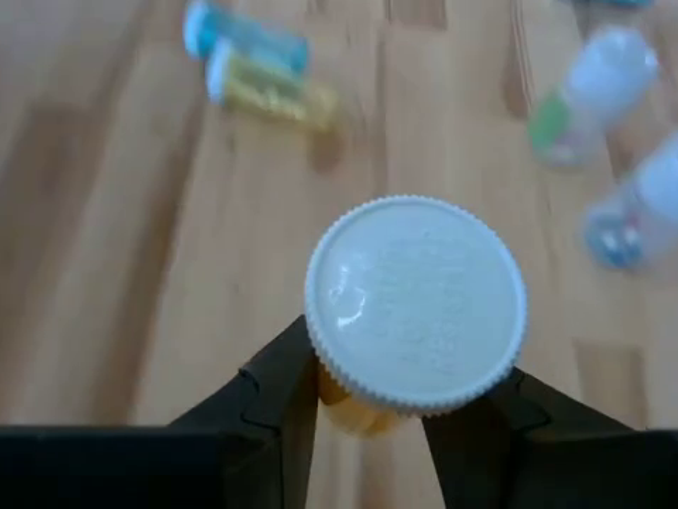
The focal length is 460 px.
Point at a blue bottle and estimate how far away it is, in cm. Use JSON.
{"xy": [267, 44], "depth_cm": 23.8}
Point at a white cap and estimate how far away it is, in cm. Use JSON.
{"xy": [415, 294], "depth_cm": 6.5}
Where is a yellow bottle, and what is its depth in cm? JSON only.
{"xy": [252, 85], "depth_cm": 23.5}
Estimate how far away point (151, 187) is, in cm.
21.4
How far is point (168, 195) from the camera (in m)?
0.213
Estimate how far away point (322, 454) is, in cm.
17.2
